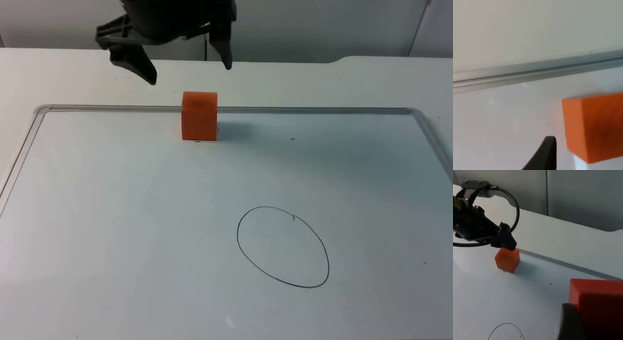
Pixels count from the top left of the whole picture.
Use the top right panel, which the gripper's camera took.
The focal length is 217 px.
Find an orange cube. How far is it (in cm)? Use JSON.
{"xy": [602, 125], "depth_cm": 17.1}
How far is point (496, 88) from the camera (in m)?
0.200
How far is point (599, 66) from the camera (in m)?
0.233
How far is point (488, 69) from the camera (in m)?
0.200
